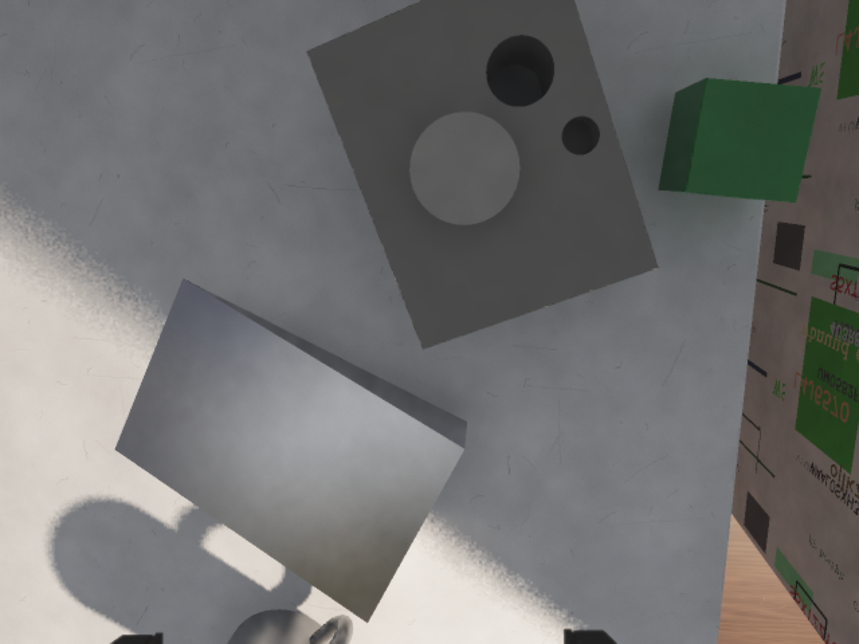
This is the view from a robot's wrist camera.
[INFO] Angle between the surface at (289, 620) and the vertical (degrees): 4
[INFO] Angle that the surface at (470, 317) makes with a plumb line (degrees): 90
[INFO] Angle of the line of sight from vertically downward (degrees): 14
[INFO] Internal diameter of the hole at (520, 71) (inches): 1
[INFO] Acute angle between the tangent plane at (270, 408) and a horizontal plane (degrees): 12
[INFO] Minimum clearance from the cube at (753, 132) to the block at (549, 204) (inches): 1
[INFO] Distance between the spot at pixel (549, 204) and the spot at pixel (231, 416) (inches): 9
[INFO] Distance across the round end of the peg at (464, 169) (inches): 2
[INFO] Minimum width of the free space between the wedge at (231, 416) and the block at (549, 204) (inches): 2
